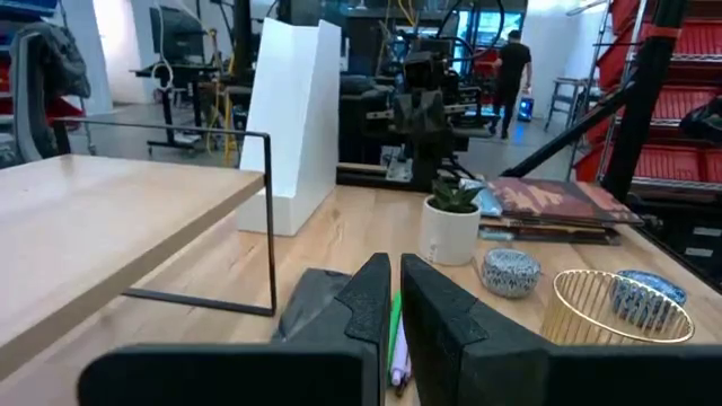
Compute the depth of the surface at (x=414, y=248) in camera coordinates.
51.2 centimetres
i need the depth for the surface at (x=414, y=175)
74.9 centimetres
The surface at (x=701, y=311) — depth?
40.9 centimetres
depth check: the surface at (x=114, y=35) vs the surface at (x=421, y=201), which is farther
the surface at (x=114, y=35)
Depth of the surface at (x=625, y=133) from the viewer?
67.7 centimetres
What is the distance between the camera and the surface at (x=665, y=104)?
223.7 centimetres
